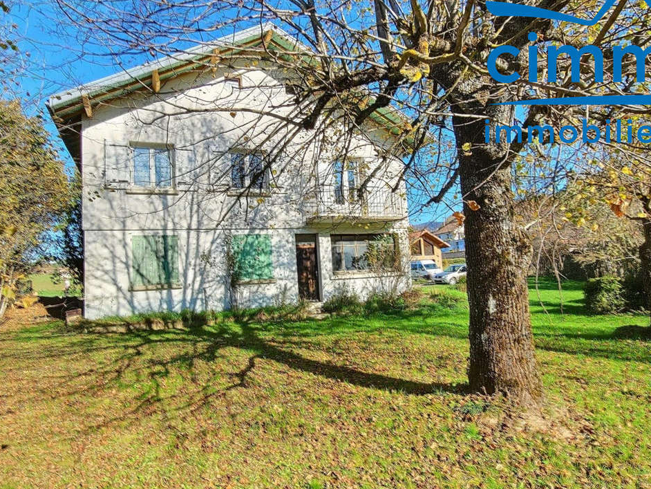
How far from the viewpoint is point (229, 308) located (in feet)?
37.3

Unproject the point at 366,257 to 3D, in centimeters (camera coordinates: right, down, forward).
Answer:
(159, 51, 1385)

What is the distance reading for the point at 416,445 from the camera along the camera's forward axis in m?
3.65

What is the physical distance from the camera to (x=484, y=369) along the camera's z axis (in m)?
4.13

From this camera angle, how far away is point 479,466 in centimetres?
328

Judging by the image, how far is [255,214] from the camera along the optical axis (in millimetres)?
11889

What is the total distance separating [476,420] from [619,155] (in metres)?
3.67

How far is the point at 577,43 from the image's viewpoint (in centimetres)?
403

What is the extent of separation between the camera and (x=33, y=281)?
11.6 meters

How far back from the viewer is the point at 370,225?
13.6 metres

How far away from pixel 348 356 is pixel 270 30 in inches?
215

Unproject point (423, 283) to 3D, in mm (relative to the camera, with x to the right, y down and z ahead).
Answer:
(6983, 2748, 25431)

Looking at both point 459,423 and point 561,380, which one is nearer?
point 459,423

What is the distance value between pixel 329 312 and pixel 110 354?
674 centimetres

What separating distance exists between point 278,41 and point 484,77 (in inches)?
243

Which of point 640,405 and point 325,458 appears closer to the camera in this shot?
point 325,458

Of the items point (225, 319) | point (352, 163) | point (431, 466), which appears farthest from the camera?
point (225, 319)

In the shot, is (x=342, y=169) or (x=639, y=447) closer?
(x=639, y=447)

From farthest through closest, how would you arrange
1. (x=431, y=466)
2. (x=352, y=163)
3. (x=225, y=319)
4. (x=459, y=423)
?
(x=225, y=319)
(x=352, y=163)
(x=459, y=423)
(x=431, y=466)

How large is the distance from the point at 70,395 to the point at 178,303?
235 inches

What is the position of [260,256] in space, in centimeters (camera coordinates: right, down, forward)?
(-225, 40, 1193)

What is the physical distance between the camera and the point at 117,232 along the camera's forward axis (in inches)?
397

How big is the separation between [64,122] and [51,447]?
8902mm
